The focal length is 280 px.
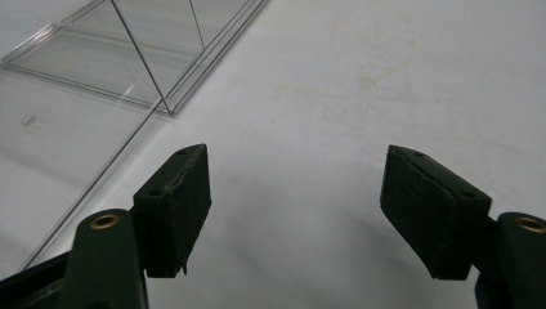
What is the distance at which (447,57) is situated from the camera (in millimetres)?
172

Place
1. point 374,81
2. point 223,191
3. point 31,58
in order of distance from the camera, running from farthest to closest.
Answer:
point 31,58 > point 374,81 > point 223,191

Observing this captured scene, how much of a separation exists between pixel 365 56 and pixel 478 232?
138mm

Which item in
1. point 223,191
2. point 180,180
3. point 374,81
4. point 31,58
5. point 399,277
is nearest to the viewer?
point 180,180

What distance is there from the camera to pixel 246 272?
0.108 meters

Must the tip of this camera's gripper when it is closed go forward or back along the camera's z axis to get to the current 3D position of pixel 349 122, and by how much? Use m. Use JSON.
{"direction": "forward", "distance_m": 0.034}

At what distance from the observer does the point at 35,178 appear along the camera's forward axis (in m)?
0.140

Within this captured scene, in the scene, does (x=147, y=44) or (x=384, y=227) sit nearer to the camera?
(x=384, y=227)

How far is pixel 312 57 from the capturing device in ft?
0.593

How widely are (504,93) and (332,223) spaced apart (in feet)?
0.408

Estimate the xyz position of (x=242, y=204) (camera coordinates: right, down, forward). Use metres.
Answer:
(-0.013, 0.022, 0.124)

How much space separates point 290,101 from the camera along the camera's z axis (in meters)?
0.159

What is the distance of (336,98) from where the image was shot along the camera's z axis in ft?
0.517

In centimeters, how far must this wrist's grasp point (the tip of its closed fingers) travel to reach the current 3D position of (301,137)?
3.5

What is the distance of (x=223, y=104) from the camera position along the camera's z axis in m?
0.161

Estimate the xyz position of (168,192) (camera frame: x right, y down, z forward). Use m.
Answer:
(-0.025, 0.009, 0.068)

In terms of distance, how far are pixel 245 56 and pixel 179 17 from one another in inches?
3.05

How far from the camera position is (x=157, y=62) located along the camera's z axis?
188 mm

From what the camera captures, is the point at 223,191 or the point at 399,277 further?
the point at 223,191

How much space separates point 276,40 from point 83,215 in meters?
0.154

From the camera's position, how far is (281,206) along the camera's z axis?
12.2 centimetres

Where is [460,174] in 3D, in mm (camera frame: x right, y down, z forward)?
(85, 9, 126)

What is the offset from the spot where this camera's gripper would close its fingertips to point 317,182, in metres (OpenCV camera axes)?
(0.012, 0.006, 0.016)

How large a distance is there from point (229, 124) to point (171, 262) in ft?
0.303

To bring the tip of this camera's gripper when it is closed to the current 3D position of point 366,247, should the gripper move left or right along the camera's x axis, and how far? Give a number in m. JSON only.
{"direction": "right", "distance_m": 0.028}

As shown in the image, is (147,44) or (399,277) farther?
(147,44)

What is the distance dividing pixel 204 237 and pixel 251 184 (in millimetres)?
31
